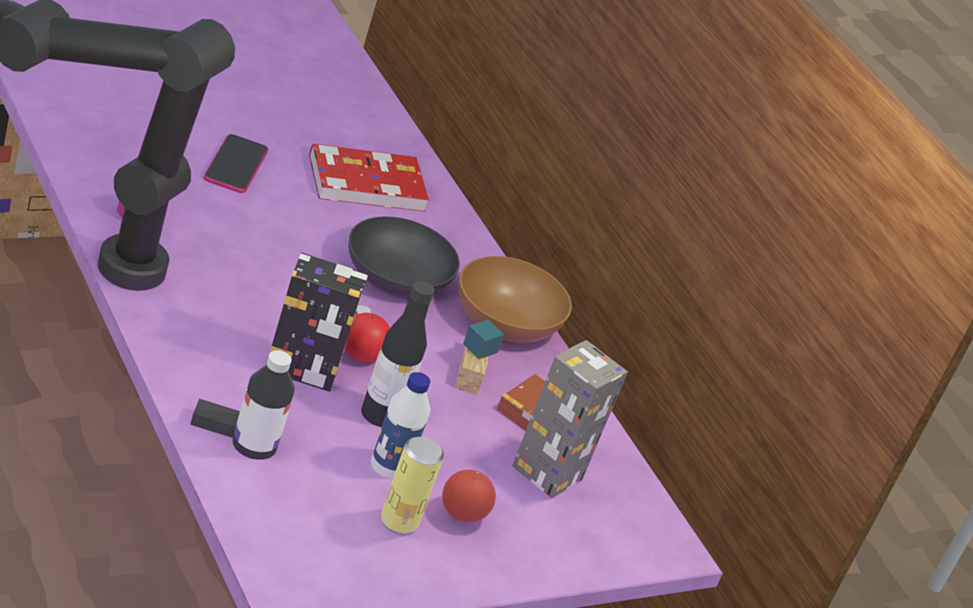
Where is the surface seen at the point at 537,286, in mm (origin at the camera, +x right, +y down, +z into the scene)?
(80, -28, 3271)

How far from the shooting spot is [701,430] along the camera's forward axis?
3296 mm

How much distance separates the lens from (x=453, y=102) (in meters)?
3.932

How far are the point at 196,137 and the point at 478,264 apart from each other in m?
0.527

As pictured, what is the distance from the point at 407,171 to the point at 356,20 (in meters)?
1.870

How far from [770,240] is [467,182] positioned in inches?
36.18

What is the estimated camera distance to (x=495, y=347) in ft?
10.098

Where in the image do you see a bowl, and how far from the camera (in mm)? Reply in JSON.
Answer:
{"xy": [514, 298], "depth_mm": 3272}

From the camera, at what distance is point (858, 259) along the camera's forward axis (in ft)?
9.658

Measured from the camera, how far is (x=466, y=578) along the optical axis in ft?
9.033

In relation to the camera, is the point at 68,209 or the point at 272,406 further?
the point at 68,209

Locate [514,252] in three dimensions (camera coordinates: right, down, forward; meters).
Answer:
(0.050, -0.093, 3.768)

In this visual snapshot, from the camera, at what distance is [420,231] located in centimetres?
329.3

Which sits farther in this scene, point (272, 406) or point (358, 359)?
point (358, 359)

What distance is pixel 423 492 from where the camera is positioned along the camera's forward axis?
2743 millimetres

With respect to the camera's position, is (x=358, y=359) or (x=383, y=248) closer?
(x=358, y=359)

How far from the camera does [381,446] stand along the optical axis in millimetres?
2850

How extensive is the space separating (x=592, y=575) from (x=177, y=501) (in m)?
1.107

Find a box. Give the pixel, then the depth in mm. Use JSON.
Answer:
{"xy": [568, 418], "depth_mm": 2863}
